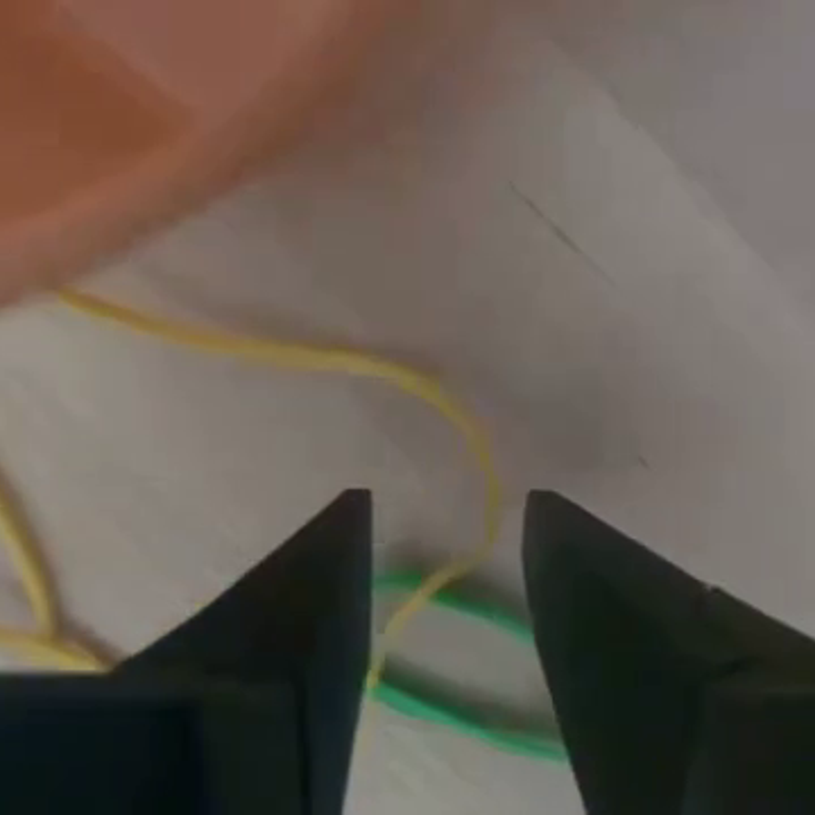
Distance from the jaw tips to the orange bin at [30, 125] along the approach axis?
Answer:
Still 1.5 centimeters.
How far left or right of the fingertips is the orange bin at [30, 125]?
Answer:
It comes to 6.0 centimeters left.
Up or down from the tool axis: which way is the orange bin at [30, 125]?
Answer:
The gripper should go up.
